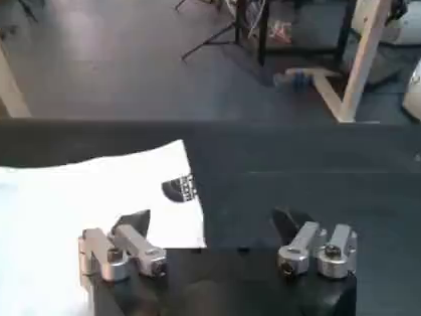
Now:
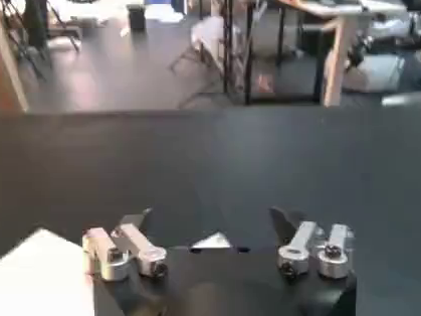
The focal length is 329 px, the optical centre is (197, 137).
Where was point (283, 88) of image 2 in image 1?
[302, 38]
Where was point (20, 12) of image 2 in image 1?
out of view
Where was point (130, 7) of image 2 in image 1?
out of view
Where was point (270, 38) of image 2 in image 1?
out of view
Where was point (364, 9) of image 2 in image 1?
out of view
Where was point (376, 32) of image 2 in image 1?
out of view
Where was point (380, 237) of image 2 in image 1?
out of view
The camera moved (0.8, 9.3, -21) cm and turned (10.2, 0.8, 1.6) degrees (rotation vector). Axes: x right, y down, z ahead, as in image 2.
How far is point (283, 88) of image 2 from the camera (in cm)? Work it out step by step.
Same point in image 1: (302, 38)
Lens distortion: small
Corrected for the turn = (302, 38) rotated by (-10.2, -0.8, -1.6) degrees = (291, 97)
Shift in y = 97 - 88 = 9 px, too small to triangulate
Depth by eye ≈ 282.6 cm
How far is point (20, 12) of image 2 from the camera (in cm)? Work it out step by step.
Same point in image 1: out of view, so can't triangulate
Depth by eye ≈ 366.8 cm
